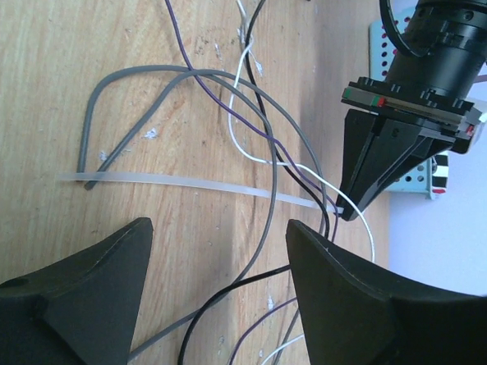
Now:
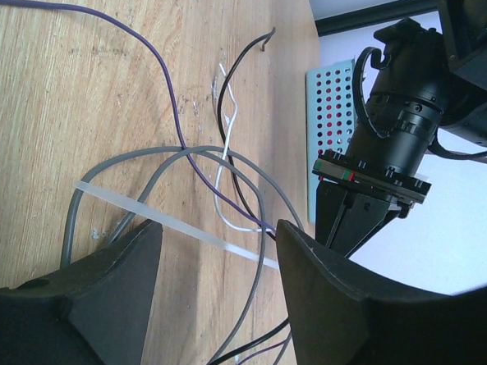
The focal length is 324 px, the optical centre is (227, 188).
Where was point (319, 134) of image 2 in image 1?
hidden
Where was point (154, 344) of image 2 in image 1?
[171, 271]
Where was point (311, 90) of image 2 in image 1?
[375, 45]
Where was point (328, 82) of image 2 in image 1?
hidden
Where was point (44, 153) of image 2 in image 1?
[49, 76]
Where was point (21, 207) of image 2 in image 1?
[28, 120]
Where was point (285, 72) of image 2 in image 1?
[339, 23]
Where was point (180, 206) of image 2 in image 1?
[199, 145]
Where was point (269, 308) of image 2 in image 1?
hidden
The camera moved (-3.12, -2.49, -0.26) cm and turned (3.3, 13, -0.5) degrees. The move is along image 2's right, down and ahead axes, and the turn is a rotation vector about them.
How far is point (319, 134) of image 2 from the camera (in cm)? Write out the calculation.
Match in image 1: hidden, so can't triangulate
Depth by eye: about 54.7 cm
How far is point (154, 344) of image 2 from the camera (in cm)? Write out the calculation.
Match in image 1: (171, 271)
Lens distortion: small
Without the rotation = (171, 271) rotated by (-3.3, -13, 0.5) degrees = (88, 297)
Parallax in x = 88 - 154 = -66 px
Pixels from centre = 88 - 227 = -139 px
Depth = (focal length * move right - pixels from centre * move ahead) / parallax = (324 * (-3.12) - (-139) * (-0.26)) / (-66) = (-1010.88 - 36.14) / (-66) = -1047.02 / (-66) = 15.9 cm
